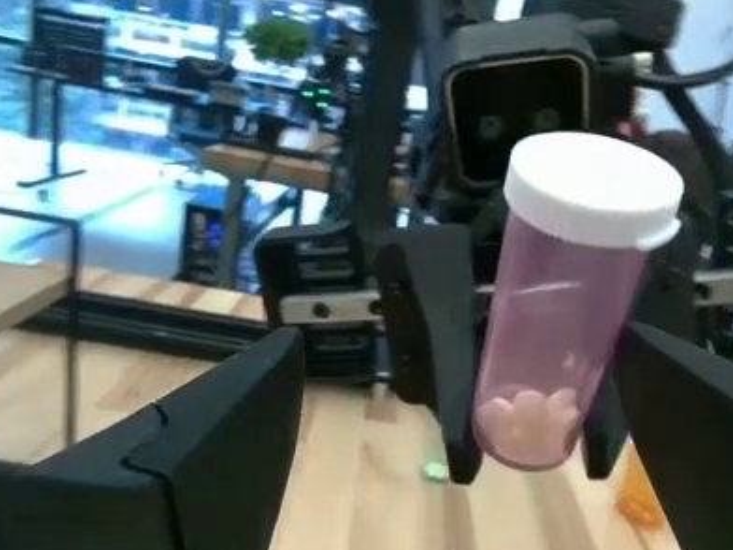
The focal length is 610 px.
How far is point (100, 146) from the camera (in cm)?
393.6
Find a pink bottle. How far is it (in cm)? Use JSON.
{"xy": [593, 191], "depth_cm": 9.0}
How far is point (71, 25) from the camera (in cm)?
370.7
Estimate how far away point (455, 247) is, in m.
0.179
